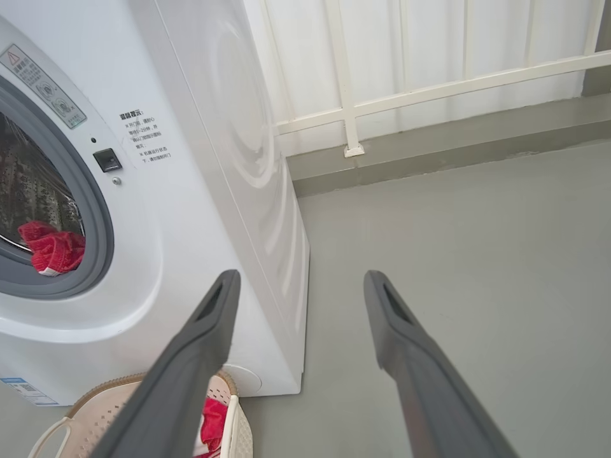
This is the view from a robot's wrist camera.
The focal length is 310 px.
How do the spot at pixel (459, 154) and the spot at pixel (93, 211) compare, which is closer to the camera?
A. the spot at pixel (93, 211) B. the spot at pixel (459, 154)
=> A
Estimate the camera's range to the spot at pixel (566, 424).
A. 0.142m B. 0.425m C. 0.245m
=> B
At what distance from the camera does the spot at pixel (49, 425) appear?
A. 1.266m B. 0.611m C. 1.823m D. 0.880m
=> B
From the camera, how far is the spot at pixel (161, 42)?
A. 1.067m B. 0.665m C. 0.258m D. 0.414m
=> C
